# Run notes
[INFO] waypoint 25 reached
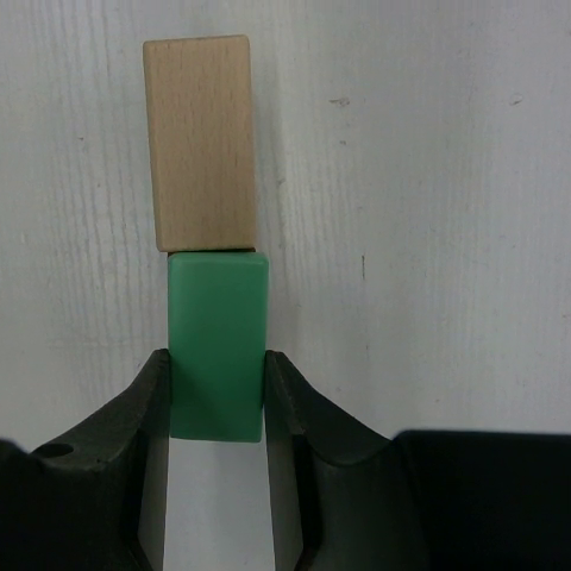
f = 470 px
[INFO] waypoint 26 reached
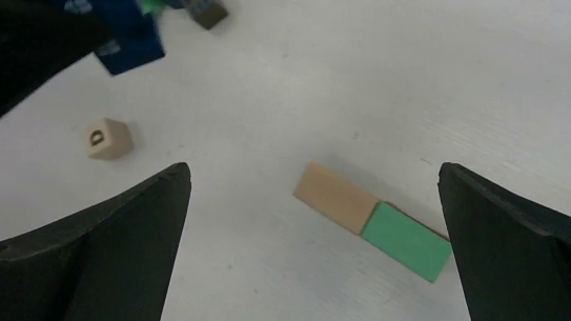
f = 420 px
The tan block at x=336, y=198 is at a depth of 30 centimetres.
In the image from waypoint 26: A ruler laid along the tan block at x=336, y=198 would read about 6 centimetres.
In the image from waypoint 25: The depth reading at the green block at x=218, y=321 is 14 centimetres.
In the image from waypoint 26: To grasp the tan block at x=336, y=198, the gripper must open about 3 centimetres.
